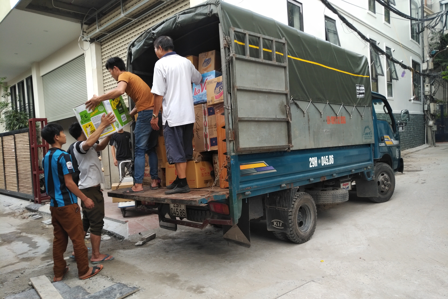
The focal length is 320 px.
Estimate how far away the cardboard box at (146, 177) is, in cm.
472.7
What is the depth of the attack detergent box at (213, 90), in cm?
382.6
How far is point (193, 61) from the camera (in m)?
4.47
